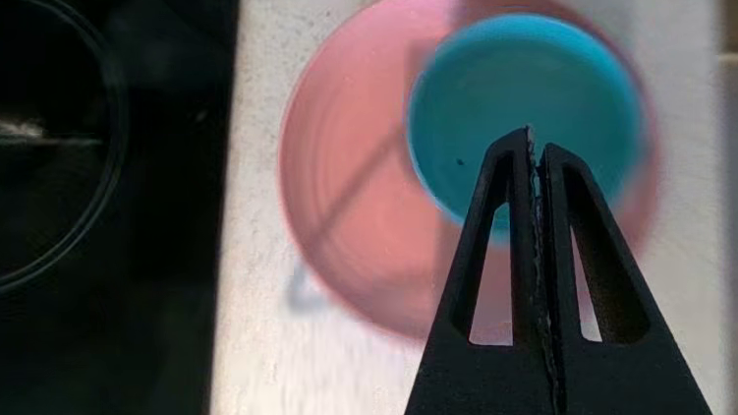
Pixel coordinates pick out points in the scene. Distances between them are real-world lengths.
From point (312,45) to point (448,232) it is fifteen centimetres.
Seen from the camera, point (312,45) lies at a depth of forty-one centimetres.
The distance between the camera and point (324,299) comes out to thirty-nine centimetres.
